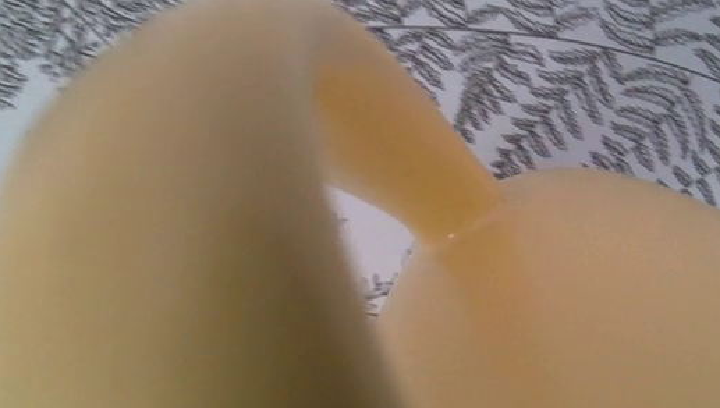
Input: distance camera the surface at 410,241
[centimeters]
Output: 14.5
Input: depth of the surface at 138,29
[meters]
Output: 0.128
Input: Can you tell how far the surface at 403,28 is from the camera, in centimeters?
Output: 13.7
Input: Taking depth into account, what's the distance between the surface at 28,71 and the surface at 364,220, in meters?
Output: 0.079
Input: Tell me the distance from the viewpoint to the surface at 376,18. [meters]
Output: 0.136
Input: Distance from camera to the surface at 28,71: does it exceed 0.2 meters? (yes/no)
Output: No
